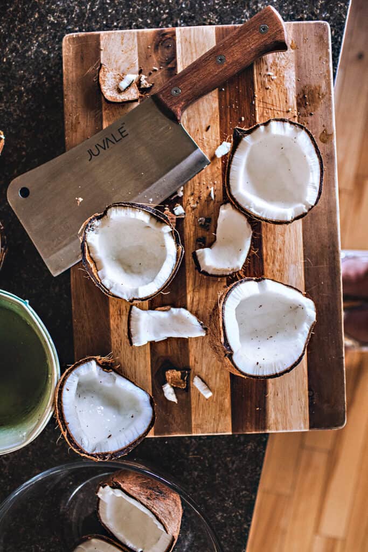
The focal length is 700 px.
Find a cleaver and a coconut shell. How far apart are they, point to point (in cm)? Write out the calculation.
Cleaver: pixel (133, 150), depth ≈ 65.6 cm
Coconut shell: pixel (234, 147), depth ≈ 63.4 cm
Gap across the image ≈ 9.3 cm
Depth gap = 65.6 - 63.4 = 2.2 cm
Distance = √(gap across the image² + depth gap²) = √(9.3² + 2.2²) = 9.6 cm
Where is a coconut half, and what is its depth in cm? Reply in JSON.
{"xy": [101, 409], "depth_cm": 66.7}
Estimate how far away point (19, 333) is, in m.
0.662
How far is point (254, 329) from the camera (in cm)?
66.1
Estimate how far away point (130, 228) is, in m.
0.637
